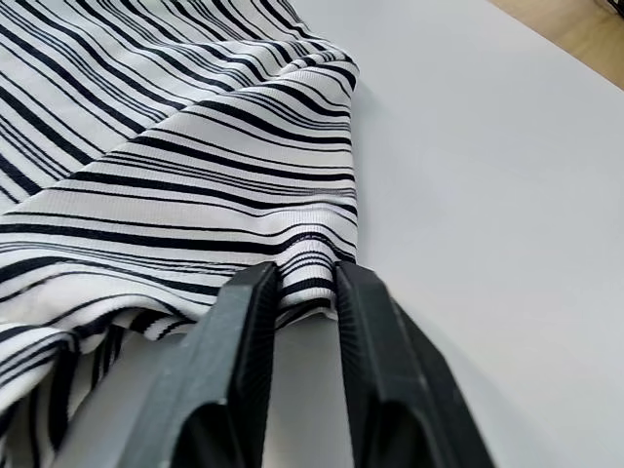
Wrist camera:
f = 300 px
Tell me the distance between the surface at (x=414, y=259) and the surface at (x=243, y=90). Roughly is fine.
They're about 10 centimetres apart.
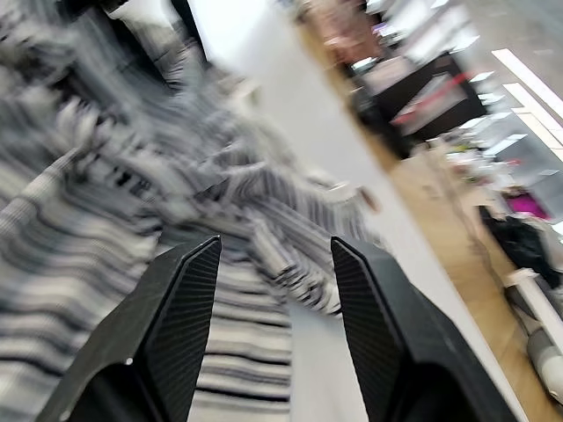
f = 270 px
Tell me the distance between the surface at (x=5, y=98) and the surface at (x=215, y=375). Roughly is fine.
They're about 17 centimetres apart.
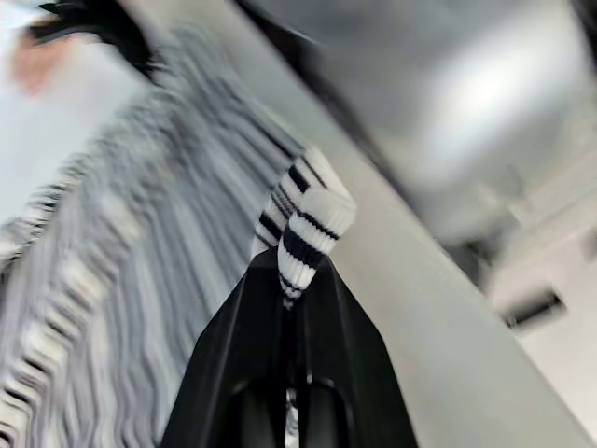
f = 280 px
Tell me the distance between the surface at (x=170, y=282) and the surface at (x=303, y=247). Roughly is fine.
They're about 11 centimetres apart.
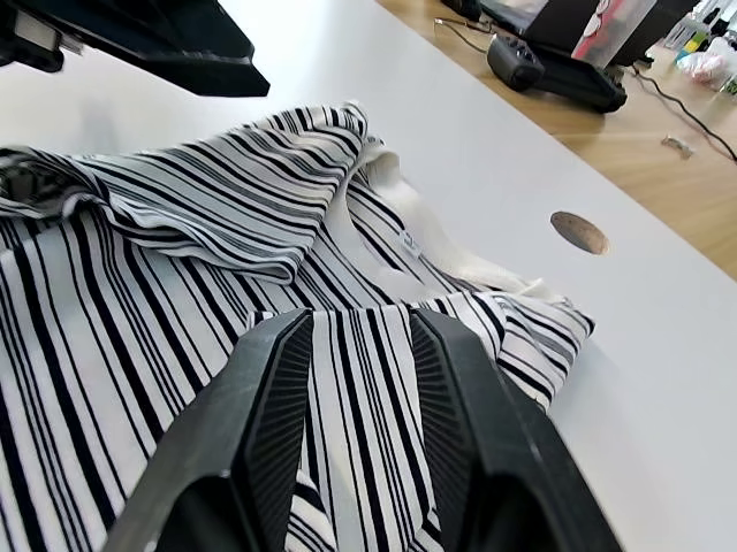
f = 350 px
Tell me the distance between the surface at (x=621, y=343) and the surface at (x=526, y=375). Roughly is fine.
They're about 10 centimetres apart.
